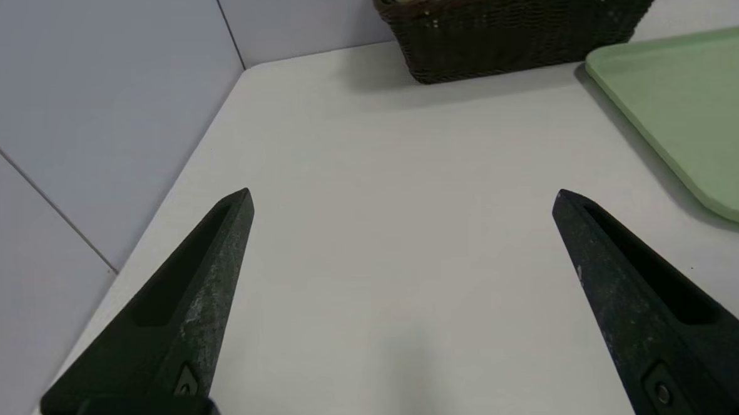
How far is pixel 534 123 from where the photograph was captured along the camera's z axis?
368 mm

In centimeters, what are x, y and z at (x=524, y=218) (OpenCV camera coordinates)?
(11.1, 0.8, 28.9)

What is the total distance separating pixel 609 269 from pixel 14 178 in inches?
12.99

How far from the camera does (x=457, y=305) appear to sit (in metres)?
0.25

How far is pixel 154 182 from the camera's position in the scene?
390 mm

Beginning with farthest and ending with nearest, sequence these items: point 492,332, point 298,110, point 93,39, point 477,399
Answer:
1. point 298,110
2. point 93,39
3. point 492,332
4. point 477,399

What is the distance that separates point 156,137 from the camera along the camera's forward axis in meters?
0.40

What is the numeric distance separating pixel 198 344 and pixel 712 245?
0.968ft

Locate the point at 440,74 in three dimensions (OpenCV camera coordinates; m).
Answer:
(0.078, -0.147, 0.444)

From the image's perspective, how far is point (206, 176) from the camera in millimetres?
407

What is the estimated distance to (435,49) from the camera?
0.42 metres

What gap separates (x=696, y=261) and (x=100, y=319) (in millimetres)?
405

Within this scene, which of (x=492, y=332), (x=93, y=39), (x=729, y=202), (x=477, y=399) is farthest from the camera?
(x=93, y=39)

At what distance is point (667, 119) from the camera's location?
33.3 centimetres

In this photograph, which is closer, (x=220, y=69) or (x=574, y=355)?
(x=574, y=355)

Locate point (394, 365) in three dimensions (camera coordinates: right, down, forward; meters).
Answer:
(0.014, 0.091, 0.230)

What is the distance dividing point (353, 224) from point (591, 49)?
1.053 ft

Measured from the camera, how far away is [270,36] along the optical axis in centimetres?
58.5

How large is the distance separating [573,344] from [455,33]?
1.013 ft

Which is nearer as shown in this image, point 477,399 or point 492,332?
point 477,399

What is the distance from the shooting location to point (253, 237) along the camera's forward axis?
0.33 meters

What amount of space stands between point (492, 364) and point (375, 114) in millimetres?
289

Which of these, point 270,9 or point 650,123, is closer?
point 650,123
